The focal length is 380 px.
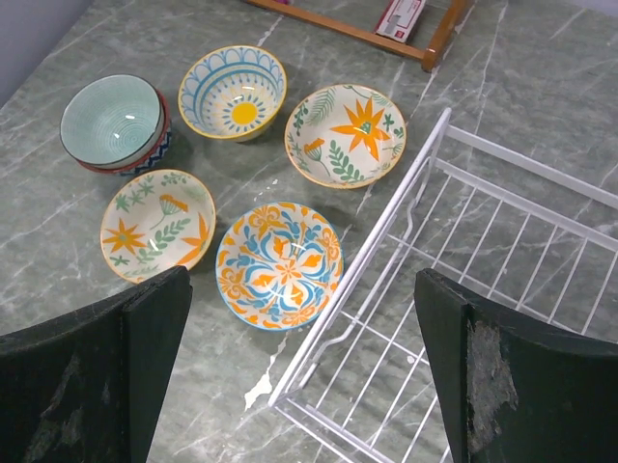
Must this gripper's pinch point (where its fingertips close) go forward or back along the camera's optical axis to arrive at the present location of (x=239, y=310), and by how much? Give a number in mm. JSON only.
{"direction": "forward", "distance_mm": 197}

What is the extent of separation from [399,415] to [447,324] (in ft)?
0.933

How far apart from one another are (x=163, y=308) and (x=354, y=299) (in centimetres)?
28.2

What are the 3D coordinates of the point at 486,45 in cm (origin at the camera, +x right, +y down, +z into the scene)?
(21.0, -22.6, 46.4)

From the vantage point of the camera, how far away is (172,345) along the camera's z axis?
0.132 meters

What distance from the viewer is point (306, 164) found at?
16.07 inches

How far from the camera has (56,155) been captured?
19.00 inches

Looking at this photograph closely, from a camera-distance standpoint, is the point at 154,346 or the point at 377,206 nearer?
the point at 154,346

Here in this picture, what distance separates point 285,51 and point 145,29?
21.1cm

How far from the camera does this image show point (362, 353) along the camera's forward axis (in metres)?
0.372

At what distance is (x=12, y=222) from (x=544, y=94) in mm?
655

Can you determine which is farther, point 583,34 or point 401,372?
point 583,34

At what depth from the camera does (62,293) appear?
0.425 metres

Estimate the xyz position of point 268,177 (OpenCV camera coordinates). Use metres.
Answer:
(-0.055, -0.059, 0.441)

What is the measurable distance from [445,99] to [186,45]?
13.78 inches

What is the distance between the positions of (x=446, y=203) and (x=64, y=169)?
46.6cm

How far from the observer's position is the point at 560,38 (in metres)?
0.456

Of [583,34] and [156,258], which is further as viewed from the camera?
[583,34]

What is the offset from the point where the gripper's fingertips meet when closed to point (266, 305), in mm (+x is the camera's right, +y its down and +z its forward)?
(-46, 59, 227)

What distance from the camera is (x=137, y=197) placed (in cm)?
40.4

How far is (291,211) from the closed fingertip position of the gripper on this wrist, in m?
0.228

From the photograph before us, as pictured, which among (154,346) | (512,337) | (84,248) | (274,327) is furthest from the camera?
(84,248)

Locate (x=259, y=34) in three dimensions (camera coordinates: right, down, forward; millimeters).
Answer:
(-77, -261, 506)

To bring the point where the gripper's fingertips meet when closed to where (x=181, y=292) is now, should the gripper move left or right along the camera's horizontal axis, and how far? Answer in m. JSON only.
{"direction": "left", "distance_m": 0.047}

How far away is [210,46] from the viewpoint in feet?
1.669

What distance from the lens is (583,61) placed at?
1.454 feet

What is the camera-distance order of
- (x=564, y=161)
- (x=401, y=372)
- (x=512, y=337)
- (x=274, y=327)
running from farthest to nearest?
(x=564, y=161) > (x=401, y=372) > (x=274, y=327) > (x=512, y=337)
